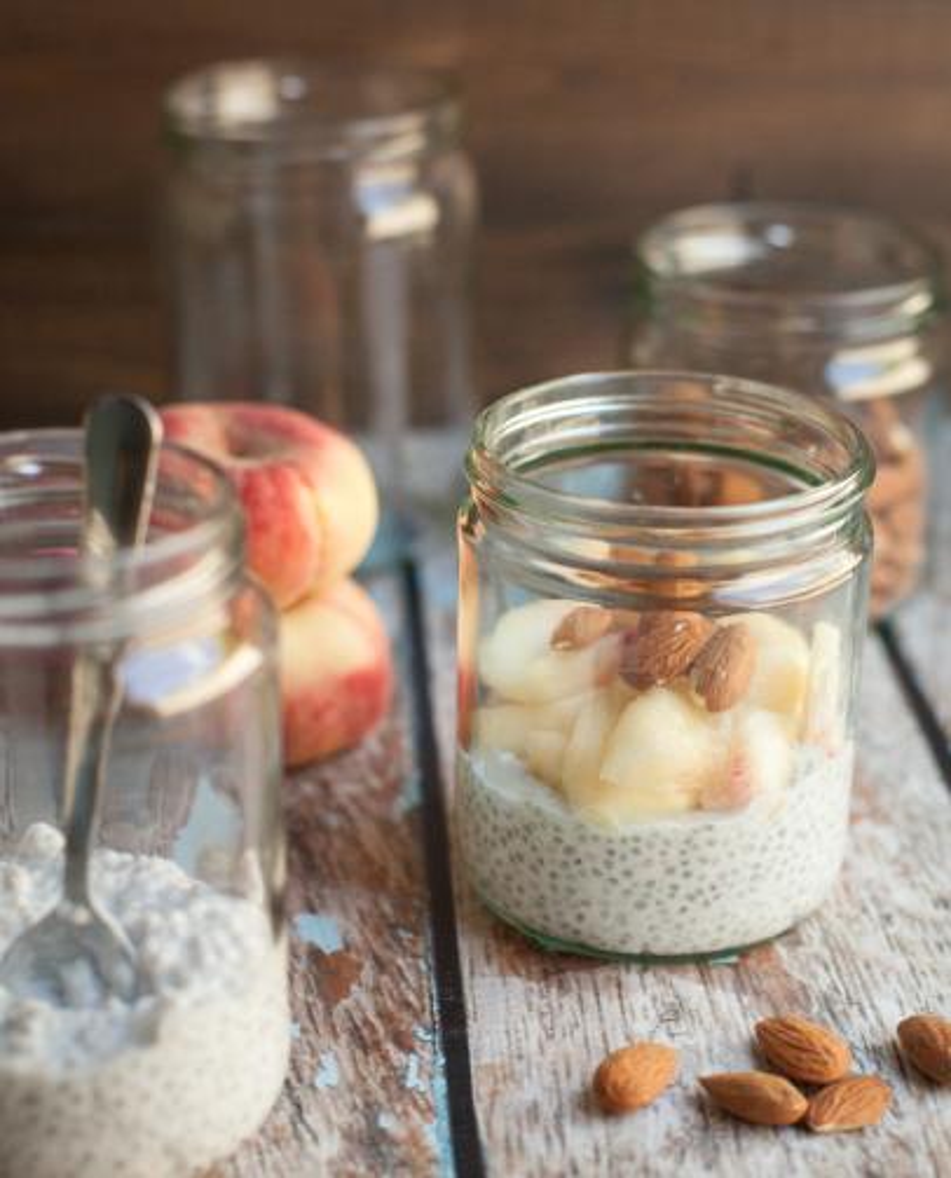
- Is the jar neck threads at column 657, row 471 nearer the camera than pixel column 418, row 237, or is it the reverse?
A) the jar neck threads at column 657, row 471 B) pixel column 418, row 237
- A)
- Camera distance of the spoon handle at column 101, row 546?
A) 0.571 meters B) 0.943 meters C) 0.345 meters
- A)
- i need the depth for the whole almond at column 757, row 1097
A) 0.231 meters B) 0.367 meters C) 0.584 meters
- C)
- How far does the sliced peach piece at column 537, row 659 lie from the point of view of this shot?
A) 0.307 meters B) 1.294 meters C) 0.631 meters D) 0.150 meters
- C)
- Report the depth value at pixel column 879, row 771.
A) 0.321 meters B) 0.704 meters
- B)
